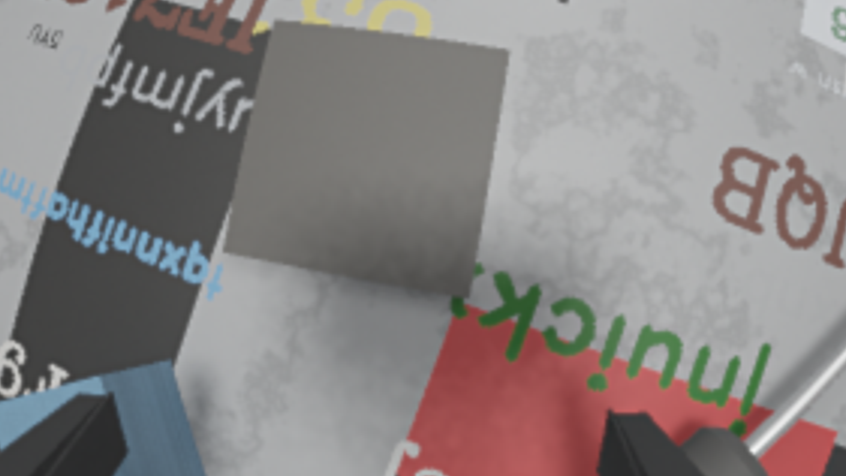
Hand frame: the block near (152, 441)'s up/down offset from the tool axis in cm? A rough figure will do. Answer in a sentence. Answer: Looking through the wrist camera, the vertical separation between the gripper's forward line and the block near (152, 441) is 2 cm down.
Hand frame: the tile near (368, 155)'s up/down offset from the tool axis in cm? A rough figure will do. Answer in a sentence. Answer: Seen from the wrist camera, the tile near (368, 155) sits off the gripper axis vertically, at 3 cm up.
Is the gripper going to be short of the tile near (368, 155) even after moving 12 cm in the direction it points? Reply YES or NO. Answer: NO
distance from camera to the block near (152, 441) in cm? A rough figure will do. Answer in a sentence. Answer: Relative to the camera, the block near (152, 441) sits at a depth of 11 cm.
how much do we shift the wrist sideways to center the fingers on the block near (152, 441)
(in cm) A rough figure will do. Answer in a sentence. Answer: The horizontal offset in the image from the tool tip to the block near (152, 441) is 4 cm left.
Does the extended centerline of the gripper come within 2.4 cm of the surface at (314, 320)? Reply YES or NO. Answer: YES
The surface at (314, 320) is how far from the camera in cm? A rough figure will do. Answer in a sentence. Answer: Along the camera's viewing axis, the surface at (314, 320) is 13 cm out.
At what distance from the camera does the surface at (224, 221) appear in cm? A rough figure will do. Answer in a sentence. Answer: The surface at (224, 221) appears at a camera distance of 13 cm.
